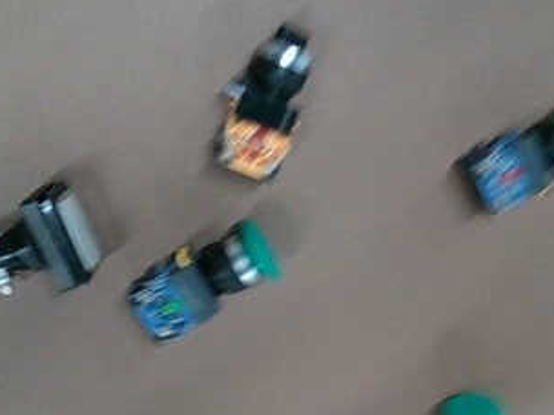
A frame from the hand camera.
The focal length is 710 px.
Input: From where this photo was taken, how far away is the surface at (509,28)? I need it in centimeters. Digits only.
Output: 39.9
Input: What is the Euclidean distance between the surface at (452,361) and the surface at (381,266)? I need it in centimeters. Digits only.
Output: 8.5
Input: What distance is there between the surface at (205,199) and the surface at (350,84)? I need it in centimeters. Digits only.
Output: 10.1
